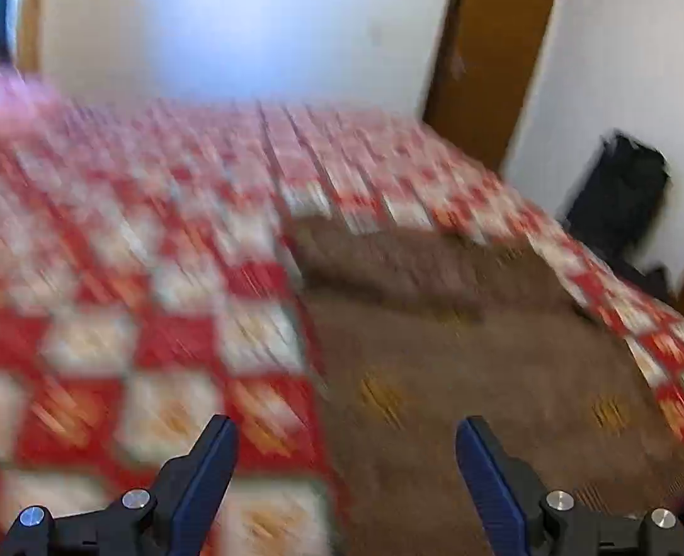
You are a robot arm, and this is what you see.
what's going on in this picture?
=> a gripper is held over a bed with a red and white checked cover, with a brown piece of cloth or clothing laid out on it and a dark bag-like item by the wall.
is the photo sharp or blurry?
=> it's pretty blurry, like the camera was moving.
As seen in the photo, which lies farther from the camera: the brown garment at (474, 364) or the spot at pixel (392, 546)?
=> brown garment at (474, 364)
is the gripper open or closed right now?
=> it's open, with a wide gap between the two fingers.
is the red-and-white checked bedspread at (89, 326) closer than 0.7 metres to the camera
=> Yes
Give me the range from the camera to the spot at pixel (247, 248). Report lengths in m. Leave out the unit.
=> 0.468
